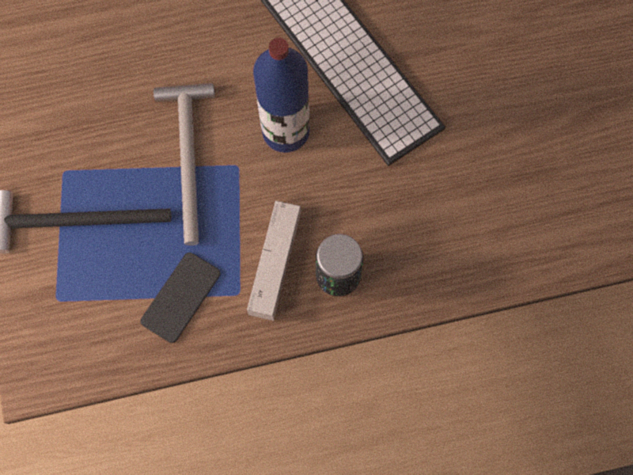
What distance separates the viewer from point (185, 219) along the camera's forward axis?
158.9 cm

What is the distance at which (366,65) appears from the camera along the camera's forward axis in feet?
5.533

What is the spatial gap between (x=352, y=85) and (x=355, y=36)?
10.3cm

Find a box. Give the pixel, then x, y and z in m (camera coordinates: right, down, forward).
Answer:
(274, 260), at (-0.073, 0.040, 1.549)

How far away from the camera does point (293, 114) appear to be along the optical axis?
150.7 centimetres

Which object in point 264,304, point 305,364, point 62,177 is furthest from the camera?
point 305,364

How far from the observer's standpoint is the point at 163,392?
240.6cm

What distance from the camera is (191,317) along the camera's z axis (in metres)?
1.554

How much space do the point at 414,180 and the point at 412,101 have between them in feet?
0.489

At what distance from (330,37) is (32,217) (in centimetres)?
63.9

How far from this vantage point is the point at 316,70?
1688 millimetres

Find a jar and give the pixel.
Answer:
[339,265]

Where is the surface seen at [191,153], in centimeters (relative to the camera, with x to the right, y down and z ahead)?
(-22.5, -15.1, 162.9)

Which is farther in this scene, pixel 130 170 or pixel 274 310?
pixel 130 170

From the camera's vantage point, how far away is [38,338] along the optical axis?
1.551m

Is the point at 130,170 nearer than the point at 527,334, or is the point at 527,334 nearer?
the point at 130,170

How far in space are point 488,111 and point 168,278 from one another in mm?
661

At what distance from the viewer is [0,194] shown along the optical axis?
5.256ft

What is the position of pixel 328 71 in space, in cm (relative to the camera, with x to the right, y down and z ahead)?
(2.3, -30.9, 168.3)
